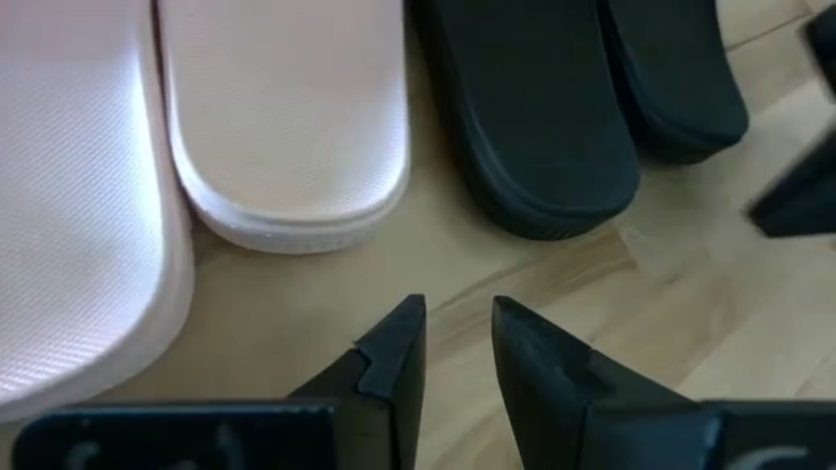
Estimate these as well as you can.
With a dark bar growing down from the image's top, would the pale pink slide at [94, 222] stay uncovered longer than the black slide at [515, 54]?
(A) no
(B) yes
B
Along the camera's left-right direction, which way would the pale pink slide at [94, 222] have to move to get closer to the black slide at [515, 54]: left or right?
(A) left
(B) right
B
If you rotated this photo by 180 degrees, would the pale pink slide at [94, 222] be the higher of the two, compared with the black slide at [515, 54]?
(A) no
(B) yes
B
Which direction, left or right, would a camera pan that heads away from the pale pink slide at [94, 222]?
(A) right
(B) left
A
